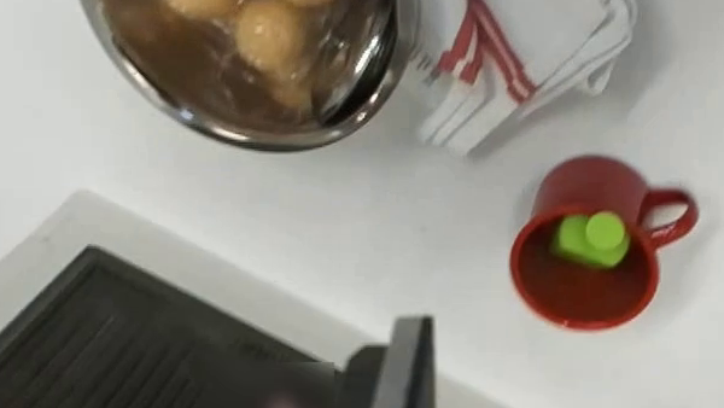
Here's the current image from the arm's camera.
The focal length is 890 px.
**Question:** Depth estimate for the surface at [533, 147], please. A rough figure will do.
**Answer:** About 60 centimeters from the camera.

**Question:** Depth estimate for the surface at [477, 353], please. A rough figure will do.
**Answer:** About 71 centimeters from the camera.

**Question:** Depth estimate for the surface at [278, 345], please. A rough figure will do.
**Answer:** About 69 centimeters from the camera.

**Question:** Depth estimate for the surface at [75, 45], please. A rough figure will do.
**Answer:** About 67 centimeters from the camera.

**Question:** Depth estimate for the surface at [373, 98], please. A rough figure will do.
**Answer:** About 51 centimeters from the camera.

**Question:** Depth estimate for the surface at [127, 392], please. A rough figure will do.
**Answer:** About 61 centimeters from the camera.

